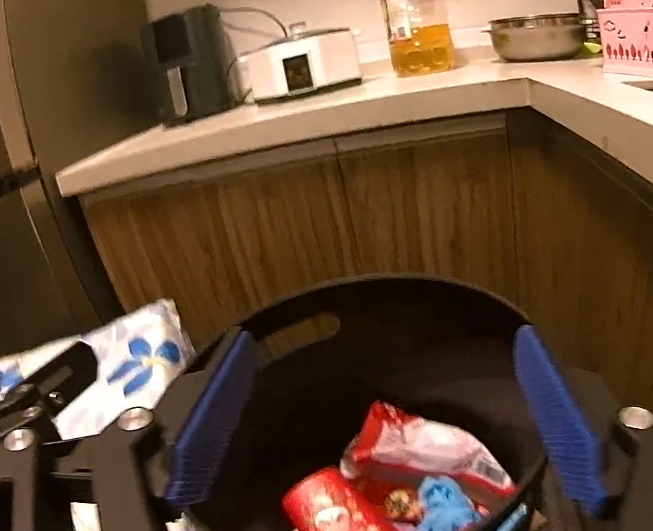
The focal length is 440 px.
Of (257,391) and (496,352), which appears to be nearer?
(496,352)

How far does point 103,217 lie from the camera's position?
2.913 ft

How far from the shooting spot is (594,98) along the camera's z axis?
35.8 cm

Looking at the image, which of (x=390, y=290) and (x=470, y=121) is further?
(x=470, y=121)

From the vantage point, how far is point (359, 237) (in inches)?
31.58

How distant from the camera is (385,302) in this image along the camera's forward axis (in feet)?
1.08

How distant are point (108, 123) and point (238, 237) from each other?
546 mm

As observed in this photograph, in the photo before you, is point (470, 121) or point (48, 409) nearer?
point (48, 409)

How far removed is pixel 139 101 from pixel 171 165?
53.1 cm

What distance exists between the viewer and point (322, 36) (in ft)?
2.86

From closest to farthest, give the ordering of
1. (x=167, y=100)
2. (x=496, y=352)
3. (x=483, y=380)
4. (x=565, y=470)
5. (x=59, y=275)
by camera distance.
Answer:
1. (x=565, y=470)
2. (x=496, y=352)
3. (x=483, y=380)
4. (x=59, y=275)
5. (x=167, y=100)

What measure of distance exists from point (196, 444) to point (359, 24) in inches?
48.56

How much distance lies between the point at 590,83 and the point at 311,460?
1.781 feet

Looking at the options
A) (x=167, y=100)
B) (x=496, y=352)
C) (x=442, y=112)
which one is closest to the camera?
(x=496, y=352)

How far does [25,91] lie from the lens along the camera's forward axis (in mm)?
733

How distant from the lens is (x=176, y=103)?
1.00 metres

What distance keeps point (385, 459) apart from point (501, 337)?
13.6cm

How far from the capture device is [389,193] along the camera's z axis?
754 mm

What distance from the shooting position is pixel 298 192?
0.78 metres

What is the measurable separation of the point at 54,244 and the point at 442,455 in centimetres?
88.5

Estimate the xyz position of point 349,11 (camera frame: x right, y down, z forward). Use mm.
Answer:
(47, -706, 1081)

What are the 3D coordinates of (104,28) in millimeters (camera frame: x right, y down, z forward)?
(-643, -626, 973)

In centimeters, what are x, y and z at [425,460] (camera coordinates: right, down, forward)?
(7.3, 15.6, 31.6)
